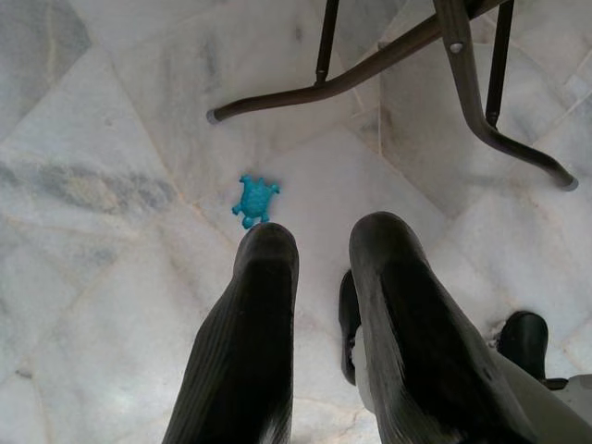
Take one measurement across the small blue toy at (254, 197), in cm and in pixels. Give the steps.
Real size ~ 9.0 cm
Endpoints: (244, 228), (262, 178)
Size in the image = sqrt((262 - 244)**2 + (228 - 178)**2) = 53 px
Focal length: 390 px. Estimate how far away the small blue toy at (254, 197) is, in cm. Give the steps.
Depth = focal length * real size / size in the image = 390 * 9.0 / 53 = 66.2 cm
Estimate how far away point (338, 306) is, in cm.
64.8
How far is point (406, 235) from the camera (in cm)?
9.1
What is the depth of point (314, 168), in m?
0.662
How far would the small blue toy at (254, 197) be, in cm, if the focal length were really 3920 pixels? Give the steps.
Depth = focal length * real size / size in the image = 3920 * 9.0 / 53 = 665.7 cm
